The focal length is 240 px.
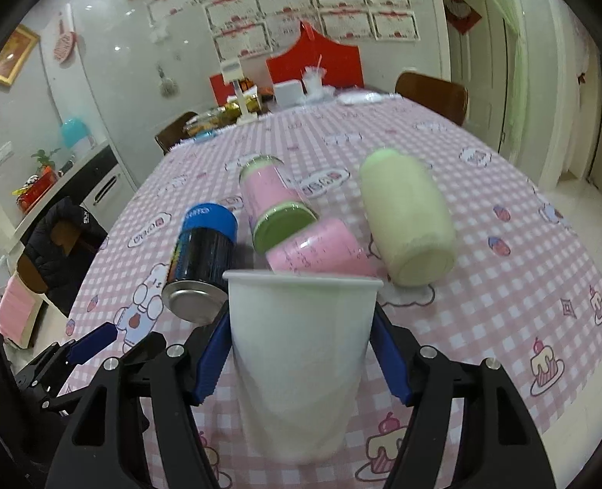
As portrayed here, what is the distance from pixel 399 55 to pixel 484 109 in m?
1.22

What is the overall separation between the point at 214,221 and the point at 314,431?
20.0 centimetres

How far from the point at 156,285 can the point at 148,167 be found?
137.6 cm

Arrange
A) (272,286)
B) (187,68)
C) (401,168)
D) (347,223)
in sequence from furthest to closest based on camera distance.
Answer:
(187,68) > (347,223) > (401,168) > (272,286)

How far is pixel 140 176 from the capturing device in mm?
1274

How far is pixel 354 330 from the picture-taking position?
9.4 cm

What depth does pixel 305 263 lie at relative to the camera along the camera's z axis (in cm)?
16.7

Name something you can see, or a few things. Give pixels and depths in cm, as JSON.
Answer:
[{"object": "white paper cup", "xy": [301, 352], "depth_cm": 8.8}, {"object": "pink checked tablecloth", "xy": [494, 302], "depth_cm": 16.0}]

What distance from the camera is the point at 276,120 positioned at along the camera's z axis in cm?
63.7

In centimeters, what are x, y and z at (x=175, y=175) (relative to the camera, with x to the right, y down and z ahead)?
(-30.0, -16.4, 49.8)

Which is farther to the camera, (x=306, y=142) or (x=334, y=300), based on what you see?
(x=306, y=142)

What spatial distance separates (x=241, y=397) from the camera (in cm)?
9.8

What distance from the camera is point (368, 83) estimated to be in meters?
1.06

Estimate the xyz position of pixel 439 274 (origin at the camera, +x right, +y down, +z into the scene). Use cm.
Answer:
(11.4, 2.4, 17.2)

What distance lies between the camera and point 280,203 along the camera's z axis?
0.21 meters

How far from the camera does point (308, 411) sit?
0.09 meters

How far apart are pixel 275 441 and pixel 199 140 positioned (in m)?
0.77

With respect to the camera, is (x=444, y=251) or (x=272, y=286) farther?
(x=444, y=251)
